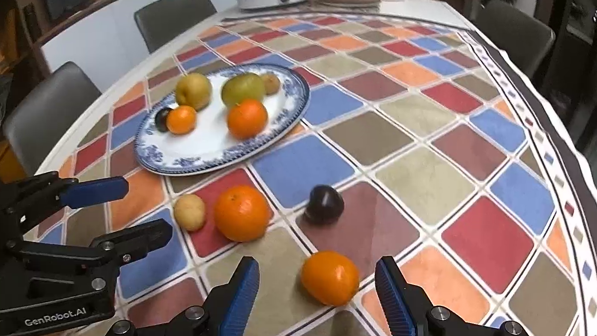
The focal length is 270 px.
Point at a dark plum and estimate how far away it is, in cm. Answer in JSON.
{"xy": [324, 205], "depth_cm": 17.7}
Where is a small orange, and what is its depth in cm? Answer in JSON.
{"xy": [330, 277], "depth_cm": 13.9}
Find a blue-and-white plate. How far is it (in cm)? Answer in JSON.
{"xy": [202, 152], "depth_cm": 24.3}
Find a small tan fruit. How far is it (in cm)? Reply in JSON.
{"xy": [189, 212], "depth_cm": 17.9}
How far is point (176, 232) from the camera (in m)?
0.192
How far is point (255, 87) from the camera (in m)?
0.252
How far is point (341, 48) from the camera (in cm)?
39.9
